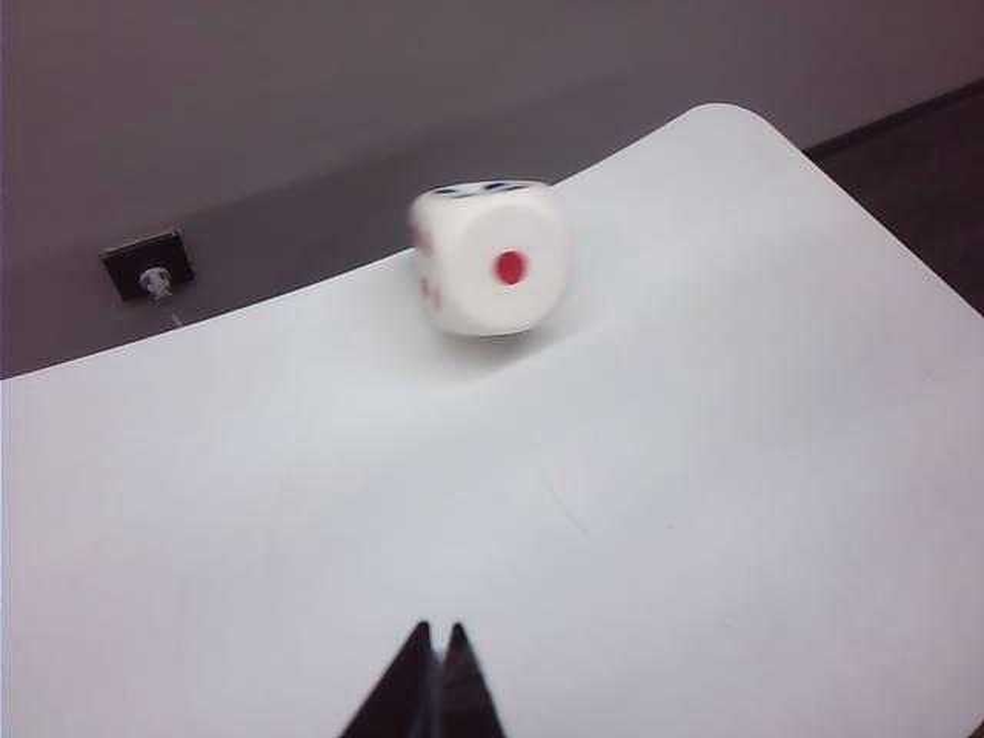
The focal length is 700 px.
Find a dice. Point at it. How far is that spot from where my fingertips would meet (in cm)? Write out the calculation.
Where the fingertips would meet: at (436, 650), depth ≈ 9.5 cm
Dice: at (489, 239), depth ≈ 40.6 cm
Forward = object depth - fingertip depth = 40.6 - 9.5 = 31.1 cm
Right of the fingertips ≈ 0.0 cm
Down from the fingertips ≈ -11.5 cm
Total distance = sqrt(forward^2 + right^2 + down^2) = sqrt(31.1^2 + 0.0^2 + (-11.5)^2) = 33.2 cm
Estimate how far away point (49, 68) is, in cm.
63.1
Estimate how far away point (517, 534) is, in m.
0.408
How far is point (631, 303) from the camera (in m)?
0.514
